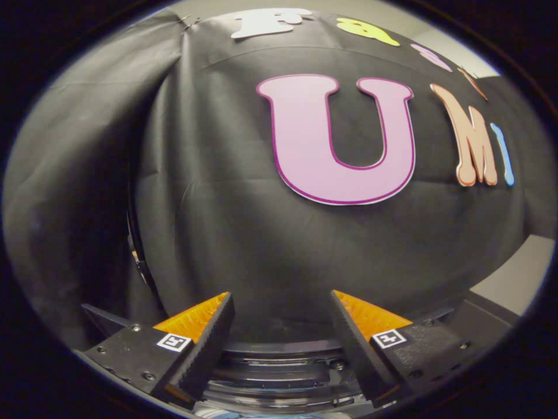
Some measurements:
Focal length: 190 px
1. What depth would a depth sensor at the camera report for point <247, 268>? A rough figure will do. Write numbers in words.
three hundred sixty-five millimetres
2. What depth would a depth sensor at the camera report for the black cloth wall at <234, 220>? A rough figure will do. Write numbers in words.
three hundred fifty-five millimetres
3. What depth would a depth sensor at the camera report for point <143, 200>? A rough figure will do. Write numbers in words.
two hundred eighty millimetres
